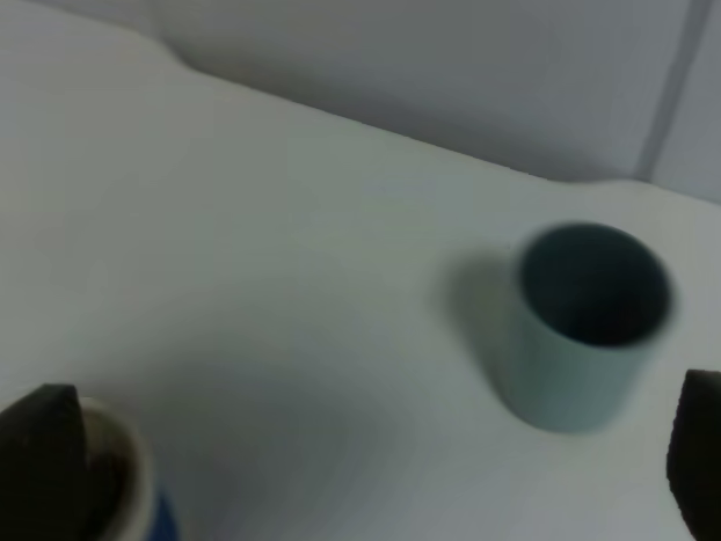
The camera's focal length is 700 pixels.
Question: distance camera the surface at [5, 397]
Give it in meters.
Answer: 0.417m

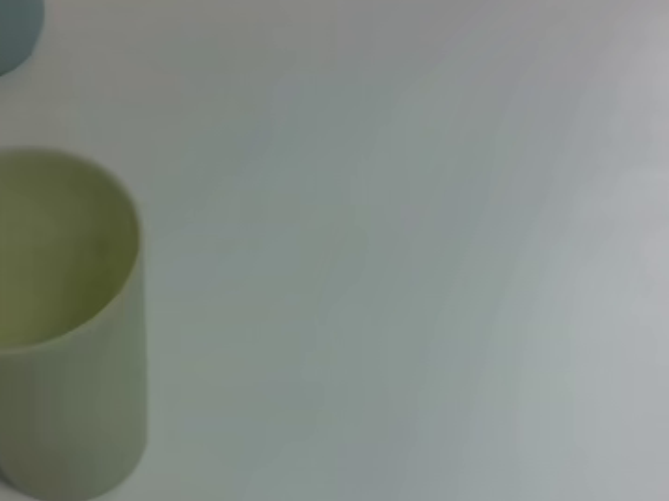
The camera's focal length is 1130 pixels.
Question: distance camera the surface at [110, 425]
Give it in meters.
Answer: 0.362m

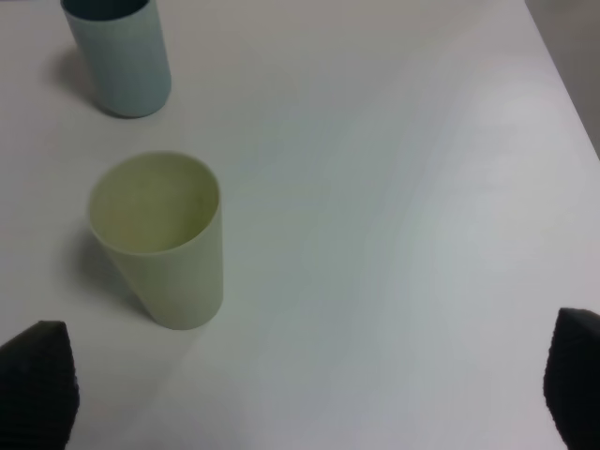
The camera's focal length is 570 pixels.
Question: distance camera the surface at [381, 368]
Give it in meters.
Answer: 0.391m

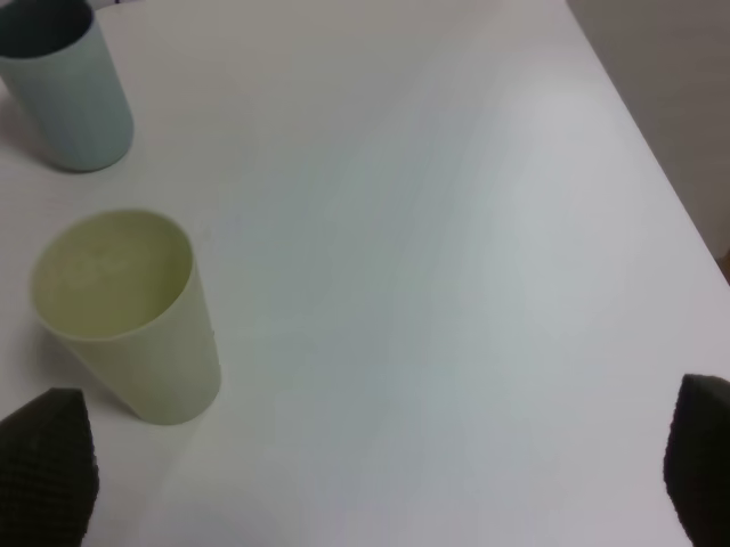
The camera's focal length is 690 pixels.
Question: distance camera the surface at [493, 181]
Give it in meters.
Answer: 0.512m

